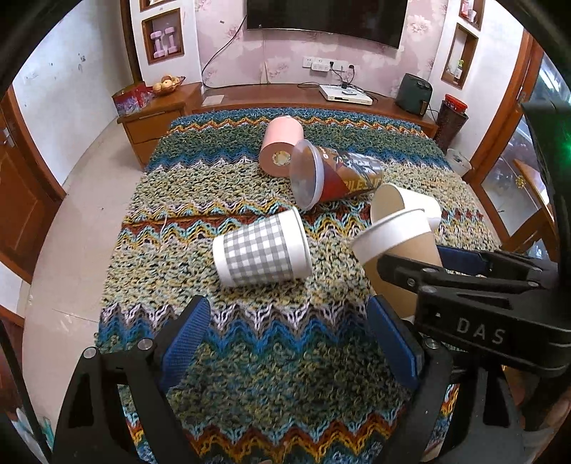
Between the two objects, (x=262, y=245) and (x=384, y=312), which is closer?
(x=384, y=312)

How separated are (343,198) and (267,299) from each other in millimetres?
158

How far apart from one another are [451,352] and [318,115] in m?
0.507

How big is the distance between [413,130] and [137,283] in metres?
0.667

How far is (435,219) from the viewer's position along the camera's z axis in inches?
9.43

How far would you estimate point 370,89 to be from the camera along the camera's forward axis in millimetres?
1348

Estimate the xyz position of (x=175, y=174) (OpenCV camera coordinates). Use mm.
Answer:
(-185, -108, 320)

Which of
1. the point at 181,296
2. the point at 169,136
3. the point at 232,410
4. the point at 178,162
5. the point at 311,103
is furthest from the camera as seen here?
the point at 311,103

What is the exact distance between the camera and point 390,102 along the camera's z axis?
1292 millimetres

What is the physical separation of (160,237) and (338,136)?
0.366m

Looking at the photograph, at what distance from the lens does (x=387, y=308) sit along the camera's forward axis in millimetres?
95

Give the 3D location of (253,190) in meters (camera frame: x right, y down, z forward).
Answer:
(-0.048, -0.070, 0.306)

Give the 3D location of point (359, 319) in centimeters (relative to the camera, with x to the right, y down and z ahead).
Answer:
(7.9, 8.6, 21.6)

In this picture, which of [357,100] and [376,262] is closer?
[376,262]

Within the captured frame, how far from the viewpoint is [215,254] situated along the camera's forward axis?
0.622 ft

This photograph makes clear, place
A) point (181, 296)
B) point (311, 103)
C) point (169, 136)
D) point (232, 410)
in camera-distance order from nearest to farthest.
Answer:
1. point (232, 410)
2. point (181, 296)
3. point (169, 136)
4. point (311, 103)

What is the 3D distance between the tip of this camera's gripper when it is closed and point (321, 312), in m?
0.105

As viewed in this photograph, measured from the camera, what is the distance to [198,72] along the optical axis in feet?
3.552

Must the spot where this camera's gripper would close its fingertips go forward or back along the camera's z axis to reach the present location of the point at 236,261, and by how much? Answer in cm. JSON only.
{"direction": "forward", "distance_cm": 5.7}

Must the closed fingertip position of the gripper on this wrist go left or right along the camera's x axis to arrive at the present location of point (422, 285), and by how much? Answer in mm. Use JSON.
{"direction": "right", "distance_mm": 67}

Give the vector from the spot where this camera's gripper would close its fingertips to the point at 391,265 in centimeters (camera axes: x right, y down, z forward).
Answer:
(6.7, -1.8, -0.2)

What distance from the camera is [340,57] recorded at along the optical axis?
113.3 cm

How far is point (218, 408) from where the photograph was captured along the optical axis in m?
0.159

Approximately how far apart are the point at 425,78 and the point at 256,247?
6.691 feet

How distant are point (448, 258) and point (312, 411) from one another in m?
0.185

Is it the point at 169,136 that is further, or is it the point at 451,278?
the point at 169,136

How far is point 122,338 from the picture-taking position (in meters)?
0.184
